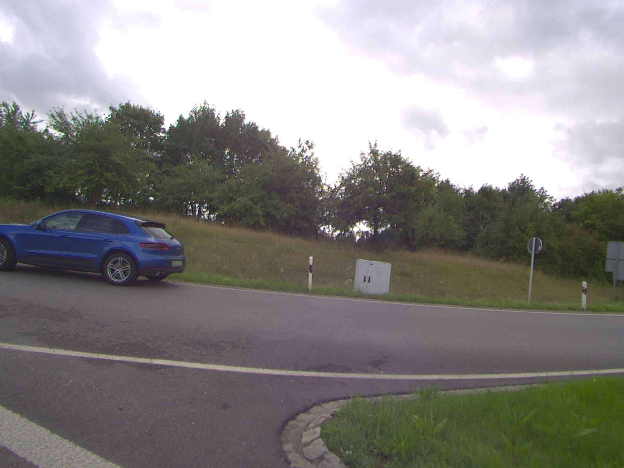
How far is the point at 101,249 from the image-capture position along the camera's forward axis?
888cm

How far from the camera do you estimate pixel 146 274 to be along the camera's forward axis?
29.0 feet

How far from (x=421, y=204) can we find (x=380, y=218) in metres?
2.45

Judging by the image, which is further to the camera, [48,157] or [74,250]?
[48,157]

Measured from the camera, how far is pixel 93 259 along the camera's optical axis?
8.84 meters

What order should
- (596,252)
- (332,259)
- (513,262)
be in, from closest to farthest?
1. (332,259)
2. (513,262)
3. (596,252)

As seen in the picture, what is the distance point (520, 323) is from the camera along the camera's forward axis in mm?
9715

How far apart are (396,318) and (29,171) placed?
2447 cm

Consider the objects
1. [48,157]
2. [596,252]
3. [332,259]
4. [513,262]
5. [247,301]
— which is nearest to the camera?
[247,301]

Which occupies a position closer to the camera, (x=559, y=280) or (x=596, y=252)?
(x=559, y=280)

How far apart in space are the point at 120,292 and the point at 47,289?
1205 mm

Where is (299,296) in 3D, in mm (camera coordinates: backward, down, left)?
(-10262, 1608, 324)

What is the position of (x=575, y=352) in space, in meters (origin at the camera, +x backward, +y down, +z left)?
(-6.91, 2.15, -4.96)

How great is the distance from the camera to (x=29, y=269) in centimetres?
901

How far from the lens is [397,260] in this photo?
69.7ft

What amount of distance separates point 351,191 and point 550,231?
16468 mm

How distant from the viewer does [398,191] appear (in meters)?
20.6

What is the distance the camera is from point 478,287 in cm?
1901

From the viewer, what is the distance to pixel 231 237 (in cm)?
2002

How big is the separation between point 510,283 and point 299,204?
13877 millimetres

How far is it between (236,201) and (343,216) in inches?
311

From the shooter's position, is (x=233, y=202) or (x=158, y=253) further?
(x=233, y=202)

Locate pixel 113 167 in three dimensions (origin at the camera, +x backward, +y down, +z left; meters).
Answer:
(-26.16, -4.19, 12.95)
